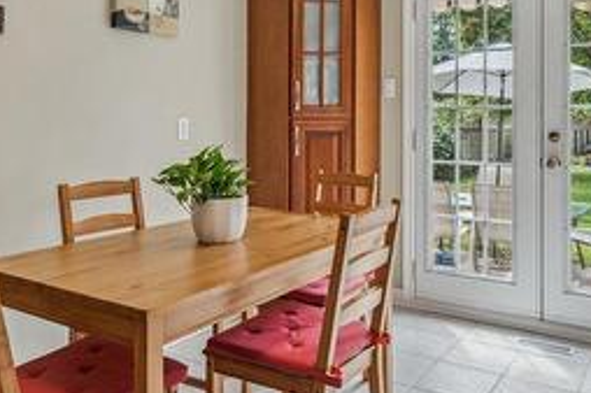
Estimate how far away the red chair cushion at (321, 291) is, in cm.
224.8
